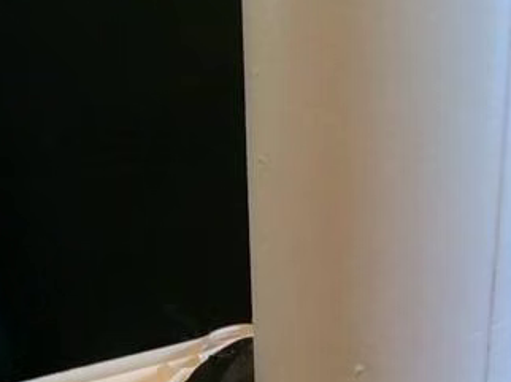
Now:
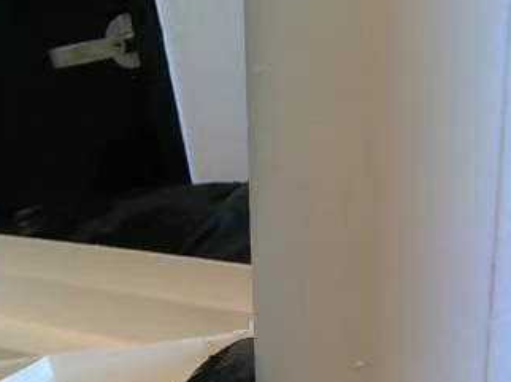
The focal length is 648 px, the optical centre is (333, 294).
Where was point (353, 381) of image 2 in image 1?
moved
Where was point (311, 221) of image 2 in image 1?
moved
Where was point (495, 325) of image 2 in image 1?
moved
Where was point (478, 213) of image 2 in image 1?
moved
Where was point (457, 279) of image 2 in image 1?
moved
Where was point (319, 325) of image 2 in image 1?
moved
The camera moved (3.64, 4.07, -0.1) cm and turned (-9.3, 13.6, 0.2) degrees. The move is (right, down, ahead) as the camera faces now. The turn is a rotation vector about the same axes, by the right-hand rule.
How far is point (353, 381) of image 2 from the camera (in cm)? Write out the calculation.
In image 1: it moved, so can't triangulate
Estimated depth ≈ 6.2 cm
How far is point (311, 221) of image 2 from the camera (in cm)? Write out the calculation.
In image 1: it moved, so can't triangulate
Estimated depth ≈ 6.0 cm
